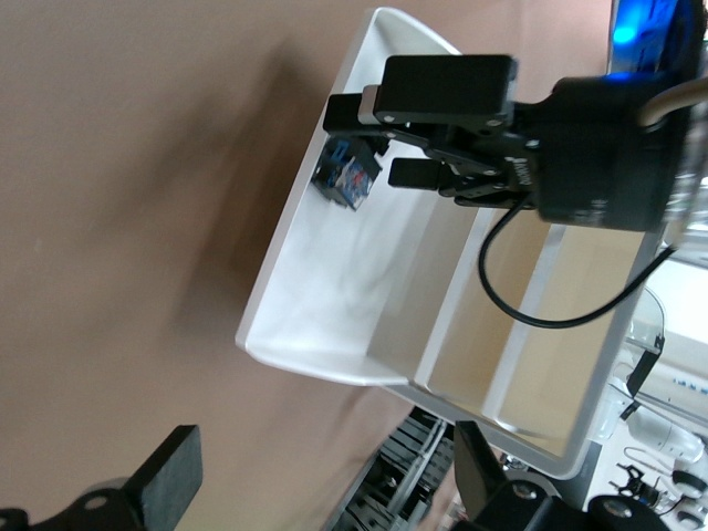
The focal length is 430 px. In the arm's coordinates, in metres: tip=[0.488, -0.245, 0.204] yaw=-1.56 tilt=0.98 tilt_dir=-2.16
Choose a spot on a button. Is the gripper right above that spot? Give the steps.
Button: at (349, 179)
Where the gripper would land: (87, 259)
Error right in the picture: about 0.150 m
Error up in the picture: about 0.028 m
Picture right, in the arm's axes = (cos(yaw), sin(yaw)) = (cos(-1.56), sin(-1.56)) = (0.011, -1.000)
Picture up, in the arm's axes = (-sin(yaw), cos(yaw)) = (1.000, 0.011)
Move = error right * picture right + error up * picture up = 0.150 * (0.011, -1.000) + 0.028 * (1.000, 0.011) = (0.030, -0.150) m
Target = tip + move = (0.488, -0.245) + (0.030, -0.150) = (0.518, -0.395) m
Distance to move = sqrt(0.030^2 + (-0.150)^2) = 0.153 m
Lined up (within 0.02 m)? 0.153 >= 0.02, so no
